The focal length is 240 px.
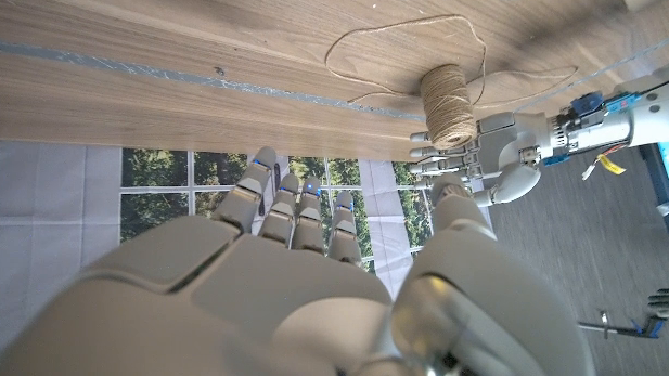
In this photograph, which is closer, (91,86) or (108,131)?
(91,86)

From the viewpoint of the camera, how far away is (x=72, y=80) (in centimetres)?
30.9

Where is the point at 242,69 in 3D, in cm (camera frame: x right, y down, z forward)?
(-12.1, -14.4, 32.6)

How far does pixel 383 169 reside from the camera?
82.0 centimetres

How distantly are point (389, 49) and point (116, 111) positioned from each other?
41.0 cm

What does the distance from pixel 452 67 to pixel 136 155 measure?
606 mm

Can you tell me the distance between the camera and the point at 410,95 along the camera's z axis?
44.0cm

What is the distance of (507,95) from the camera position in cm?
48.9

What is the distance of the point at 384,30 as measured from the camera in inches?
11.43

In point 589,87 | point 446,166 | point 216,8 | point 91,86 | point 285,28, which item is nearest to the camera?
point 216,8

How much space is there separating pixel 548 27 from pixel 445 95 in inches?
5.87

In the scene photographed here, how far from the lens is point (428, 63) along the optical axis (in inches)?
14.14

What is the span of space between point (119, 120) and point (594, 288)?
2.297 m

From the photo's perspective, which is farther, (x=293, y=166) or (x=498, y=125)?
(x=293, y=166)

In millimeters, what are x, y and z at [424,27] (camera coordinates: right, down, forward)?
(110, -180, 293)

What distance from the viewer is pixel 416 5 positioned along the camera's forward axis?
0.264 meters

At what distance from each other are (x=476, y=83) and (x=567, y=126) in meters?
0.158

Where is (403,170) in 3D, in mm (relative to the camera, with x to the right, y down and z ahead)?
(254, -57, 868)

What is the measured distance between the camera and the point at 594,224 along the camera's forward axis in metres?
1.429

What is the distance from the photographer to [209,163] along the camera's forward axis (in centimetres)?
56.4

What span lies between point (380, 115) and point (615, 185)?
182.4 cm

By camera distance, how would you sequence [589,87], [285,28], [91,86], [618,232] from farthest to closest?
[618,232], [589,87], [91,86], [285,28]

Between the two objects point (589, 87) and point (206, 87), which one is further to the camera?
point (589, 87)
